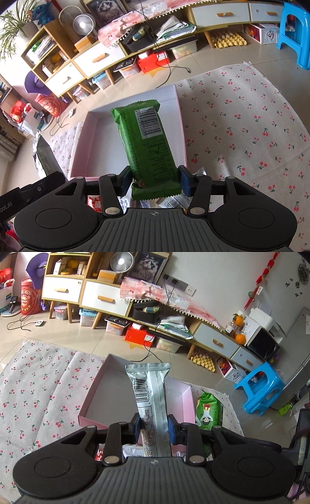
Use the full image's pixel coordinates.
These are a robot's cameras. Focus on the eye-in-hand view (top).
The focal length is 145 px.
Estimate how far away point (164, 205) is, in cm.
20.7
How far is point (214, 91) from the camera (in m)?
0.313
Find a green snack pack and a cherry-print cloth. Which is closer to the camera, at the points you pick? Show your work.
Green snack pack: at (147, 143), depth ≈ 12.1 cm
Cherry-print cloth: at (252, 124), depth ≈ 23.8 cm
Comparison: 12.1 < 23.8
Closer to the camera: green snack pack
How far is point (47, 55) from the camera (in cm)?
83.8
